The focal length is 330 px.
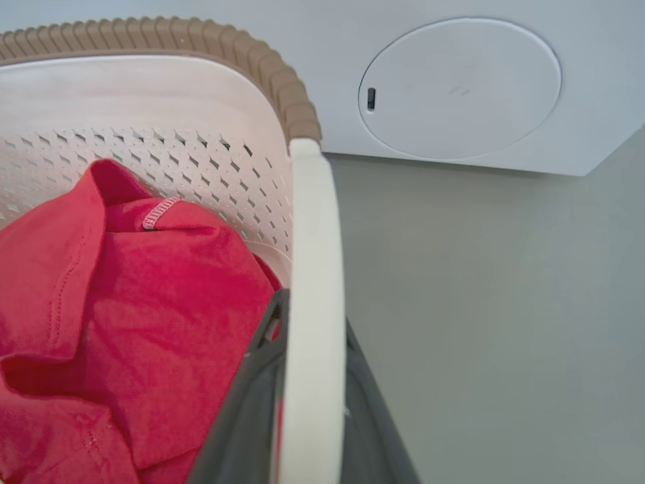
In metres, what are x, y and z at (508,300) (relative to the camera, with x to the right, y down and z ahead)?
(0.148, 0.047, 0.271)

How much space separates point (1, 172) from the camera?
0.616 ft

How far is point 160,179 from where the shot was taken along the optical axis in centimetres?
18.9

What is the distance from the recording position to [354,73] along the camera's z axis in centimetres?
20.6

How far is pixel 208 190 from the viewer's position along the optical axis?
0.614ft

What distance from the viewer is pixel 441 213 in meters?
0.307

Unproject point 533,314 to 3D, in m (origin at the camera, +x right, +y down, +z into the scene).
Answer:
(0.164, 0.057, 0.265)

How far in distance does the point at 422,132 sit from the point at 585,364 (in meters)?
0.208

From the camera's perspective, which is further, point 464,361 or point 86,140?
point 464,361

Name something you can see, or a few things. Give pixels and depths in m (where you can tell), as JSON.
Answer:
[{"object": "white appliance", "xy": [459, 88], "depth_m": 0.208}, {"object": "handle", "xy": [314, 236]}]

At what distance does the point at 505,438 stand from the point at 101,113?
1.080 ft

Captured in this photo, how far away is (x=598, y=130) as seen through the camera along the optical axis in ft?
0.729

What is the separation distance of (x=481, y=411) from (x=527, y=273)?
116 mm

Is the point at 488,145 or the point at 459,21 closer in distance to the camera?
the point at 459,21

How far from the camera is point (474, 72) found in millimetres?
195

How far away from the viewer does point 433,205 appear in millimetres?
312

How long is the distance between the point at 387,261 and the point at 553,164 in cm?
14.3

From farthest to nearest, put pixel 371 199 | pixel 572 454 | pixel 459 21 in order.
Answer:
pixel 371 199 → pixel 572 454 → pixel 459 21
